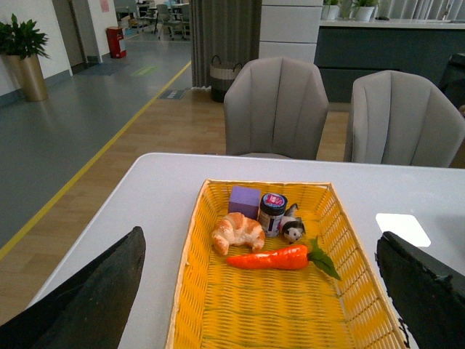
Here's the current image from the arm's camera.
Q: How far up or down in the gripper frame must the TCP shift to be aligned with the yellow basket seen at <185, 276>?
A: It's 0.253 m down.
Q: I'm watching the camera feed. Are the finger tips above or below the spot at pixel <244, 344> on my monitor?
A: In the picture, the finger tips are above the spot at pixel <244, 344>.
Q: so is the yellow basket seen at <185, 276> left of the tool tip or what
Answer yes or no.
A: Yes.
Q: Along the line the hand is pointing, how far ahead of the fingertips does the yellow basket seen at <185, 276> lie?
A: Around 0.205 m to go.
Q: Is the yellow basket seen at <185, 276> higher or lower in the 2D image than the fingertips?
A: In the 2D image, the yellow basket seen at <185, 276> appears lower than the fingertips.
